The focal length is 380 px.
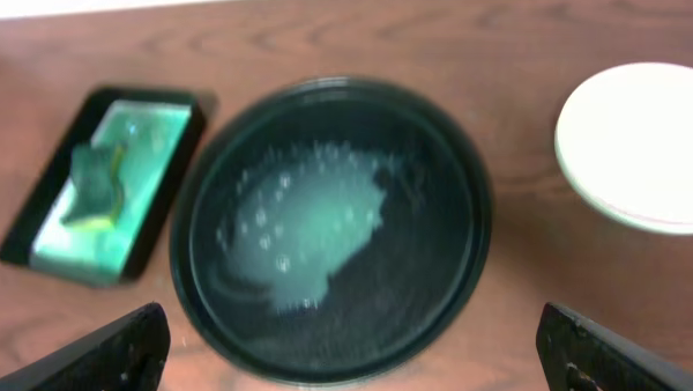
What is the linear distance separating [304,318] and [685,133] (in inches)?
17.06

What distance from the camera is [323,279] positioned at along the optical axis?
39.6cm

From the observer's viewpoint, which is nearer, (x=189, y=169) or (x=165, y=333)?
(x=165, y=333)

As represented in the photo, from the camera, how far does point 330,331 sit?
372 millimetres

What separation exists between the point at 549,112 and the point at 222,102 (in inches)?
16.65

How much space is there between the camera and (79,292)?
1.478 ft

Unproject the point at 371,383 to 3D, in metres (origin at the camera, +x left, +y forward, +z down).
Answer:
(-0.023, 0.350, 0.177)

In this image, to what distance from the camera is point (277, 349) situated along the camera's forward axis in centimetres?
37.4

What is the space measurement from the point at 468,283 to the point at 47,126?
0.66m

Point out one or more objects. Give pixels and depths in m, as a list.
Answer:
- black round tray (471, 258): 0.373 m
- dark green sponge (94, 179): 0.478 m
- white plate (649, 144): 0.384 m
- rectangular teal dish (155, 120): 0.534 m

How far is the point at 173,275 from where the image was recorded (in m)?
0.42

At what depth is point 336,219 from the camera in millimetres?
421

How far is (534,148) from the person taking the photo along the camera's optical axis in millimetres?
414

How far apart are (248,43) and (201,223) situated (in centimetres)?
29.1

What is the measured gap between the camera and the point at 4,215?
52.4cm

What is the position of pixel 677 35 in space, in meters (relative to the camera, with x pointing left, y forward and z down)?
(-0.388, 0.437, -0.188)

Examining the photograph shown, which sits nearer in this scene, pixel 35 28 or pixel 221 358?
pixel 221 358

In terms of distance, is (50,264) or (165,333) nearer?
(165,333)
